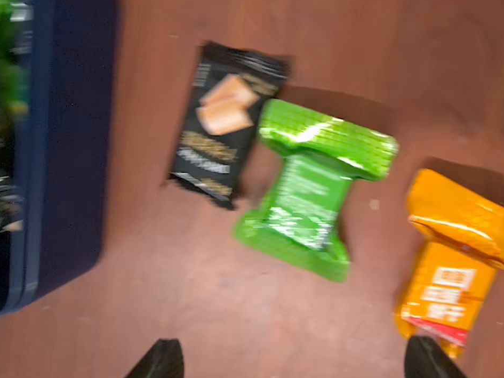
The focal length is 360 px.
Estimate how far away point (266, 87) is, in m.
0.196
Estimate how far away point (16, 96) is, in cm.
21.1
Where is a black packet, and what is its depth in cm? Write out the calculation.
Pixel: (240, 77)
Edge pixels: (192, 190), (249, 50)
Apparent size = sqrt((249 - 192)**2 + (190 - 50)**2) = 151 px
Physical size ~ 7.9 cm
Distance from the camera = focal length * physical size / apparent size = 360 * 7.9 / 151 = 18.8 cm
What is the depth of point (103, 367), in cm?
24.4
